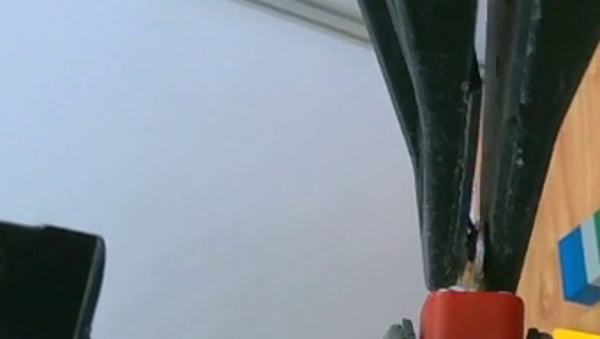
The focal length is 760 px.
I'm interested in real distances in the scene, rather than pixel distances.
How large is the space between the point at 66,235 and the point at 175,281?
35.7cm

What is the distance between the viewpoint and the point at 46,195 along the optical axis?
33.28 inches

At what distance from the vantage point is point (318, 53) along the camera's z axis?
1026mm

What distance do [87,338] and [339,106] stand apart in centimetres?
57.5

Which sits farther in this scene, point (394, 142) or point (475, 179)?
point (394, 142)

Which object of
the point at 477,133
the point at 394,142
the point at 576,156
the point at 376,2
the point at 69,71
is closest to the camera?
the point at 477,133

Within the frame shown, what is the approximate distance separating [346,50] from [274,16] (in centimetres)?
9.9

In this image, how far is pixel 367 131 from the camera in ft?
3.269

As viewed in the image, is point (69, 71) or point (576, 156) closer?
point (576, 156)

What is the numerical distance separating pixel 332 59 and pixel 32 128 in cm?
36.2

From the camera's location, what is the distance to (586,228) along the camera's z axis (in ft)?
2.176

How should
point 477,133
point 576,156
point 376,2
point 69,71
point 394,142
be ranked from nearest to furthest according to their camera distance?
point 477,133, point 376,2, point 576,156, point 69,71, point 394,142

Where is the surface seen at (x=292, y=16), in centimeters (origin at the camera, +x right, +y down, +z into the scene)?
(-0.4, -19.4, 103.4)

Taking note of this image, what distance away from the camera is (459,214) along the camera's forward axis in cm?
14.0

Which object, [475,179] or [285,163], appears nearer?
[475,179]

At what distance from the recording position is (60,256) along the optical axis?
19.40 inches

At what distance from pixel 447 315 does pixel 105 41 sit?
34.00 inches

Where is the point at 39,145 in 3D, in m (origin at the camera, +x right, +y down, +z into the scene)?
(-0.256, -0.021, 0.867)

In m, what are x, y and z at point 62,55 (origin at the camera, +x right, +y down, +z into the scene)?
(-0.244, -0.118, 0.917)

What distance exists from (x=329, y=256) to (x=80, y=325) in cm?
45.0

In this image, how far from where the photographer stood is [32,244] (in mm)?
492

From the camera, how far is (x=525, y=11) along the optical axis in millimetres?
120

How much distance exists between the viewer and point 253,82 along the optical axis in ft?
3.202
